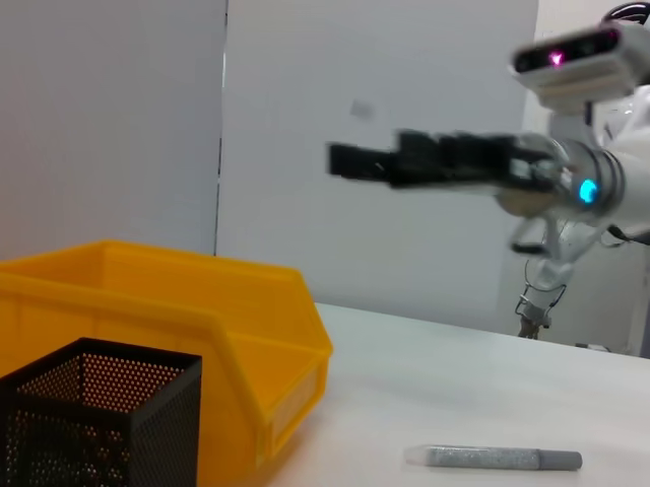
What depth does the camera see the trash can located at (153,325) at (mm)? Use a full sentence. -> The trash can located at (153,325) has a depth from the camera of 381 mm.
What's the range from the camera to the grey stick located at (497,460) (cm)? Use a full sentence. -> In camera coordinates, the grey stick located at (497,460) has a depth of 45.0 cm.
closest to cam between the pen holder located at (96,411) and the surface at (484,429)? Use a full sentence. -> Between the pen holder located at (96,411) and the surface at (484,429), the one closer to the camera is the pen holder located at (96,411).
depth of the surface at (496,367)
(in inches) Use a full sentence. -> In camera coordinates, the surface at (496,367) has a depth of 25.7 in.
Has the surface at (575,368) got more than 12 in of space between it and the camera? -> yep
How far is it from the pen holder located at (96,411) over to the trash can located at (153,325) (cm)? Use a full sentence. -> As the crow flies, the pen holder located at (96,411) to the trash can located at (153,325) is 12.2 cm.
